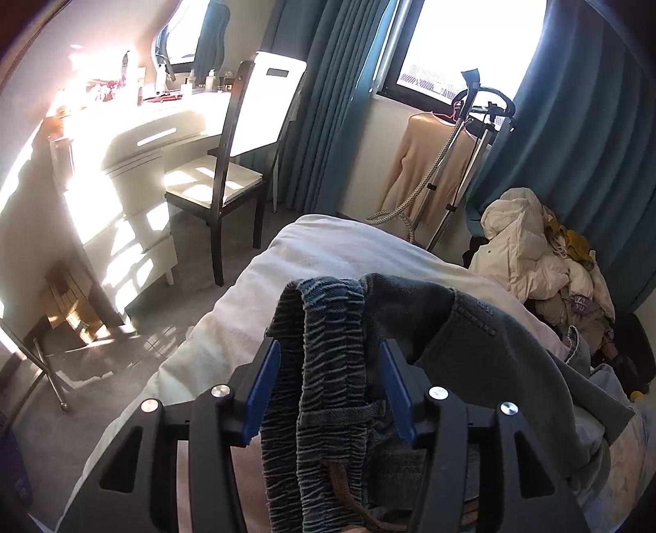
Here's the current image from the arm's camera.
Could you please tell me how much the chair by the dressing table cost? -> I'm sorry, but the chair's price can't be told from a photo.
What's the depth to point x=473, y=198? In cm, please. -> about 103.3 centimetres
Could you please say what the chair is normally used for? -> Sitting on
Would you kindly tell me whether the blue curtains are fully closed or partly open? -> Partly open
